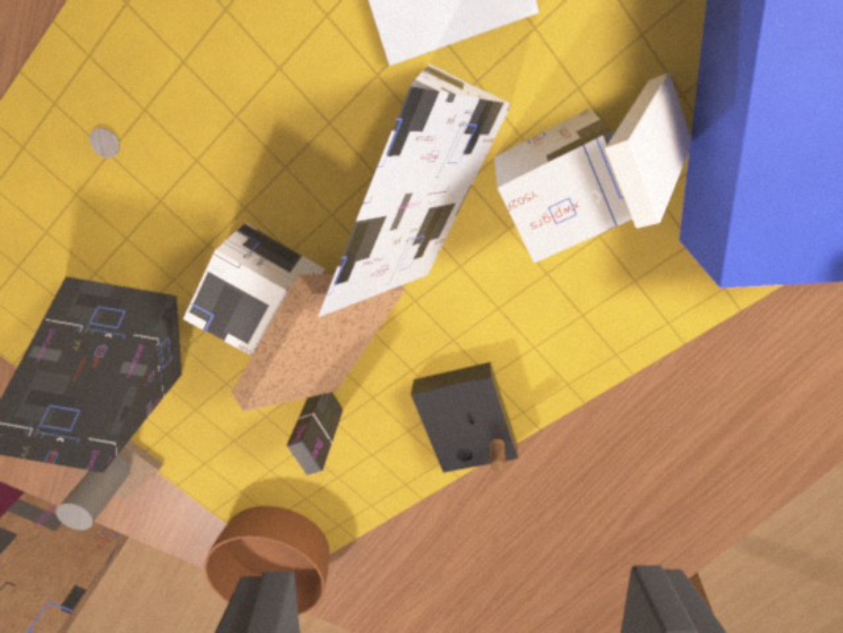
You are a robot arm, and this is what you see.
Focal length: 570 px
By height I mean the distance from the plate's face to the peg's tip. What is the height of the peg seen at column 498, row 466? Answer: 2.3 cm
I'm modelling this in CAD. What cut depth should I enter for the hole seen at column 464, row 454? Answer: 0.4 cm
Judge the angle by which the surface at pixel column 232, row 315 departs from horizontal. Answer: 0°
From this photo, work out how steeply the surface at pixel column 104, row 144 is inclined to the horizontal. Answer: 0°
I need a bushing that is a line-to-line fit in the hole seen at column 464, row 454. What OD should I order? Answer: 1.3 cm
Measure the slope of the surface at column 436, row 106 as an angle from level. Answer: 63°
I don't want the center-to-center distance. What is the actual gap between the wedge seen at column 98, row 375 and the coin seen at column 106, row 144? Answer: 9.4 cm
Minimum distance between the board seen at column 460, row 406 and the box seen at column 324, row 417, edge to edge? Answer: 6.2 cm
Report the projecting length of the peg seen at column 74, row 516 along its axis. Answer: 5.5 cm
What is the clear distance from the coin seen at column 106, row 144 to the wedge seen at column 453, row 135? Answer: 16.1 cm
